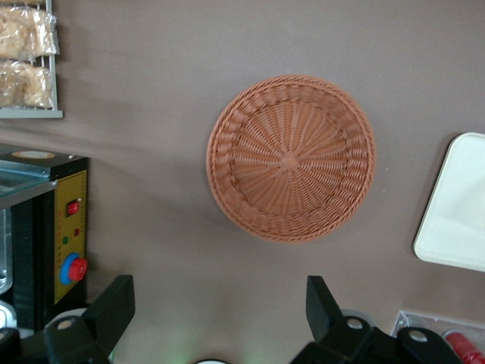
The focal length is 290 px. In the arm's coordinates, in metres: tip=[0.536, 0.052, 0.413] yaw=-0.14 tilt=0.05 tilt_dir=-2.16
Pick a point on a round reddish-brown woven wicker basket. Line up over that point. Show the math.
Round reddish-brown woven wicker basket: at (292, 157)
Going straight down, the gripper lands at: (241, 169)
Gap right in the picture ≈ 0.094 m
Gap up in the picture ≈ 0.021 m
Picture right, in the arm's axes = (cos(yaw), sin(yaw)) = (cos(-0.14), sin(-0.14)) = (0.990, -0.140)
Picture up, in the arm's axes = (-sin(yaw), cos(yaw)) = (0.140, 0.990)
Move = gap right * picture right + gap up * picture up = 0.094 * (0.990, -0.140) + 0.021 * (0.140, 0.990) = (0.096, 0.008) m
Target = tip + move = (0.536, 0.052) + (0.096, 0.008) = (0.632, 0.060) m
Length of the move = sqrt(0.096^2 + 0.008^2) = 0.096 m
Lined up already (within 0.02 m)? 0.096 >= 0.02, so no
